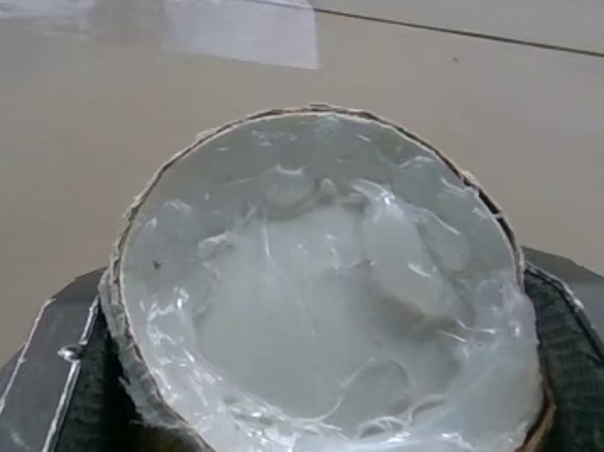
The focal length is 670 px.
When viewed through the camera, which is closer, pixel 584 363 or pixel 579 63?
pixel 584 363

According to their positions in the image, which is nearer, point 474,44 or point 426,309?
point 426,309

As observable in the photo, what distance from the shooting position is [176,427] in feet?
0.22

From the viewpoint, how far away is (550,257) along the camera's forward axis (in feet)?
0.28

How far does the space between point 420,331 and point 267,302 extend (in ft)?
0.06

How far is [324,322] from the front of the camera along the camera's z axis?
8.1 centimetres

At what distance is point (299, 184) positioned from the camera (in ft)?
0.29

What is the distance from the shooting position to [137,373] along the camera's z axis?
7.0 cm

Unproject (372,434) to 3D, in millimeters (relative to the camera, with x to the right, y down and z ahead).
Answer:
(8, 23, 75)

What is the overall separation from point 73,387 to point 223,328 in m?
0.02

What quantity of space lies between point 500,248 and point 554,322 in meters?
0.01

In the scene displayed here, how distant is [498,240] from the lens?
0.09 m

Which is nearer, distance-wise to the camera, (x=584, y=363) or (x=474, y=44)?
(x=584, y=363)

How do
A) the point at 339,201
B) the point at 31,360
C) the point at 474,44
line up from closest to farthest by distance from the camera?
the point at 31,360 < the point at 339,201 < the point at 474,44

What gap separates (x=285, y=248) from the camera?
0.09m

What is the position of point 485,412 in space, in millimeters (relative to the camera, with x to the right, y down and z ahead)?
(20, 21, 77)

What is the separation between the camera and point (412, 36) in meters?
0.20

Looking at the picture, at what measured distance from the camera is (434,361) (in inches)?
3.16

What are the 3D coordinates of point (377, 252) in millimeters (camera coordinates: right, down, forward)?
(9, 3, 86)

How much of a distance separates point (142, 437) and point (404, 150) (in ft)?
0.16

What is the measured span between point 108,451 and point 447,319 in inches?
1.65

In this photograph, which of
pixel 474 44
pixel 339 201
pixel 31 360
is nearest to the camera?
pixel 31 360
